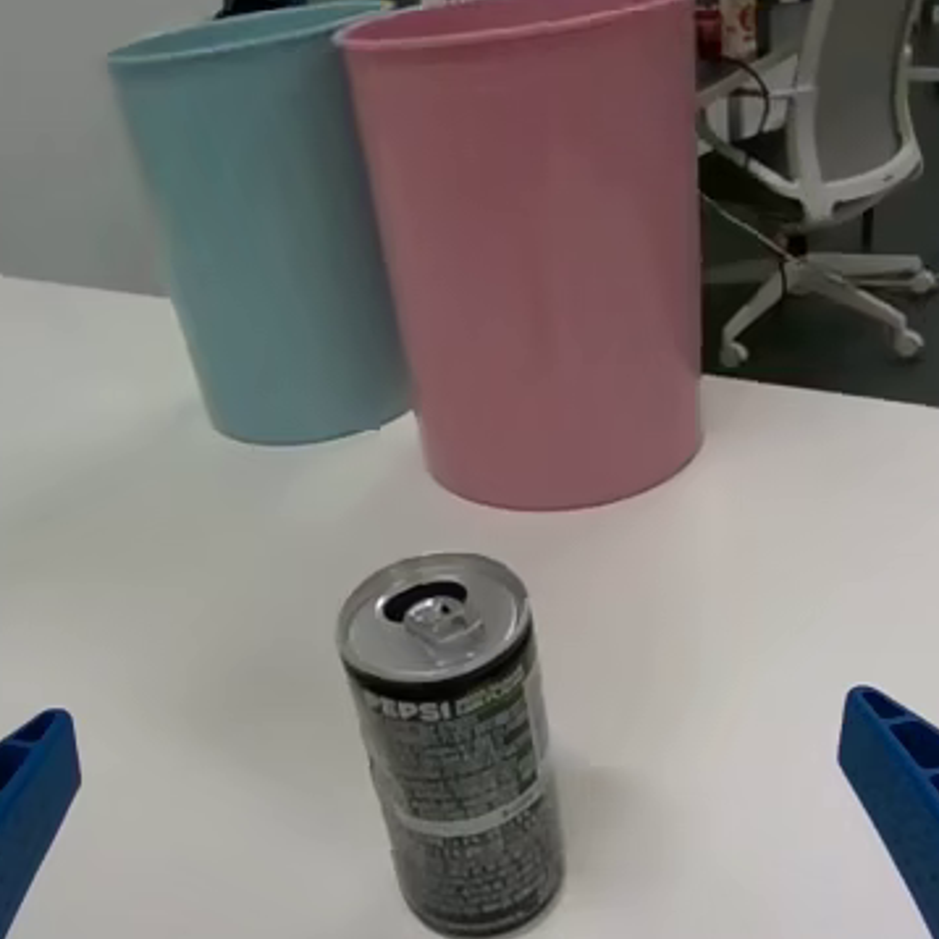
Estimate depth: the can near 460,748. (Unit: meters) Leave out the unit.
0.263

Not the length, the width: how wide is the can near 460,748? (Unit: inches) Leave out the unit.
1.9

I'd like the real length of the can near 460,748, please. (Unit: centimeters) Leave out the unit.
11.2

